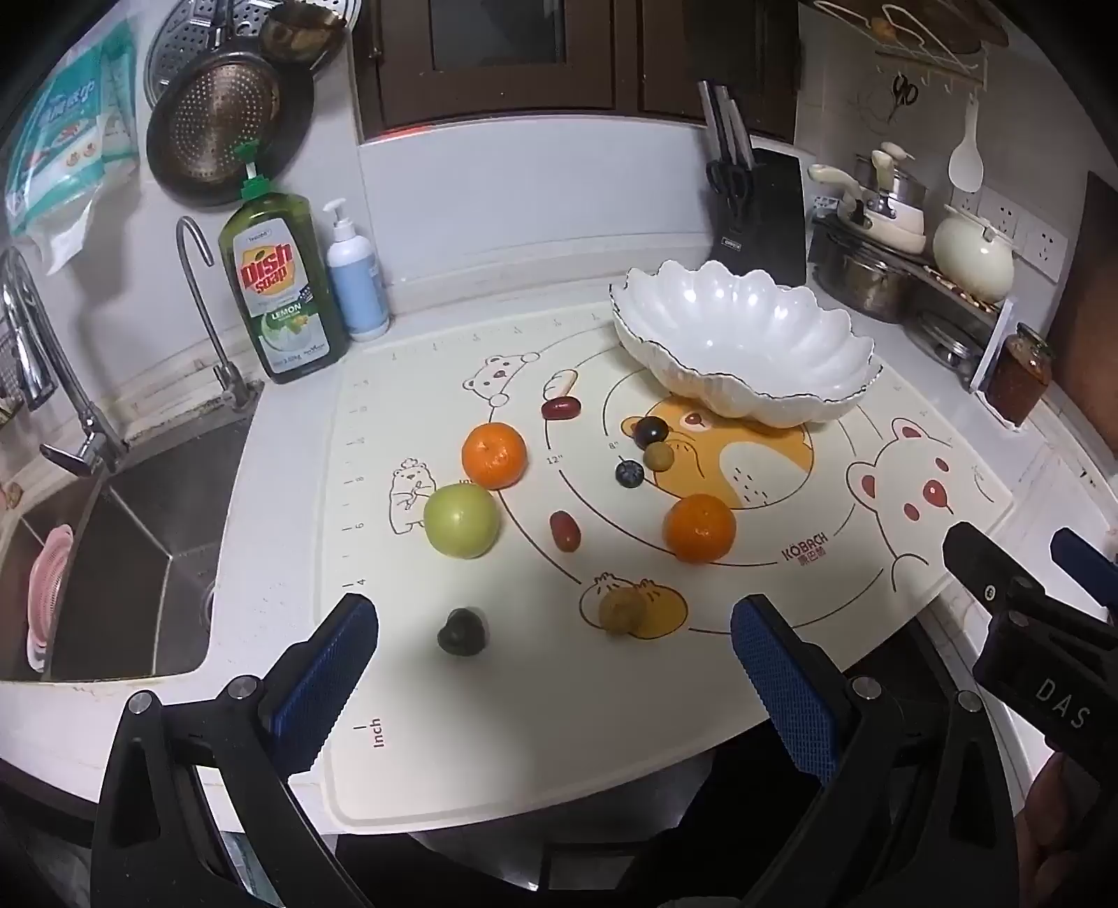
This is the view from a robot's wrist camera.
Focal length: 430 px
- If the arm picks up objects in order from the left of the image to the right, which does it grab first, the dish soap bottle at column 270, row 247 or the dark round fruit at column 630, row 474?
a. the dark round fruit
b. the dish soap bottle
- b. the dish soap bottle
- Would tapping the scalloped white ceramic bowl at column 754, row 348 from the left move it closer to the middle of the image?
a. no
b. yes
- a. no
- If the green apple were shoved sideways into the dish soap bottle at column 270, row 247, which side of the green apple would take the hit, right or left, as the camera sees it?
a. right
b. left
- b. left
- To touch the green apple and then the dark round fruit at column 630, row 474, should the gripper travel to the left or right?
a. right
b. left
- a. right
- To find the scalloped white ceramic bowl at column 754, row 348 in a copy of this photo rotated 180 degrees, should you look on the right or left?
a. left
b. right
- a. left
